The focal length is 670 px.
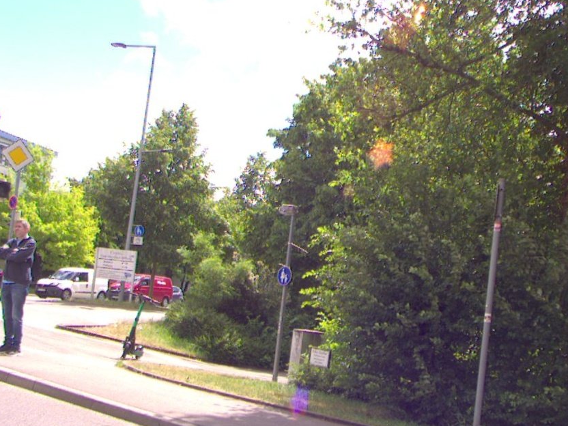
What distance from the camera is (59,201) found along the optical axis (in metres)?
48.5

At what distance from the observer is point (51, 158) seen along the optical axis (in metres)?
54.0

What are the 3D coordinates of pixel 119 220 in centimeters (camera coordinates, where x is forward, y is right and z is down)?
(2798, -671, 37)

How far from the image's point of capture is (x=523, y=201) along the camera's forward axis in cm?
884

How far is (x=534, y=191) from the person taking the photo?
34.3ft

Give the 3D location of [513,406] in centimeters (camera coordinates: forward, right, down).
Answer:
(767, 272, 220)

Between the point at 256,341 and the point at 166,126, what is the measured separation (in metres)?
12.1

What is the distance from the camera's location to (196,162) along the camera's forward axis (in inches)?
1150

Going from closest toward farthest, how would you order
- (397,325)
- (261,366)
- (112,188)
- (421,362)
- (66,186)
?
(421,362) < (397,325) < (261,366) < (112,188) < (66,186)

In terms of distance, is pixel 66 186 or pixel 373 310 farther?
pixel 66 186

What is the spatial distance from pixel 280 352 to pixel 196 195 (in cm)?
954

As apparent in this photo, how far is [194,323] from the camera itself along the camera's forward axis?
2055 centimetres

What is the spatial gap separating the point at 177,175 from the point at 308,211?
234 inches

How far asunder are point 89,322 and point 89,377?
11171 mm

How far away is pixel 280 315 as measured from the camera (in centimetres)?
2191

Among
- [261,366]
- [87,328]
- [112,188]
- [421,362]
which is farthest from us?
[112,188]

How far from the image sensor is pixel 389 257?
29.6 ft

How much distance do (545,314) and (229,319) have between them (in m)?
14.0

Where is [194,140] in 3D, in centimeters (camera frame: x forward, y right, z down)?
(2929, -374, -291)

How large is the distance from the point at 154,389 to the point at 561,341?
5.14 metres

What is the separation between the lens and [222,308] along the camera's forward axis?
2199 centimetres

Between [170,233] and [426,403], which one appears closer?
[426,403]

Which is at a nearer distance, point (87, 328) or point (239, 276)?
point (87, 328)
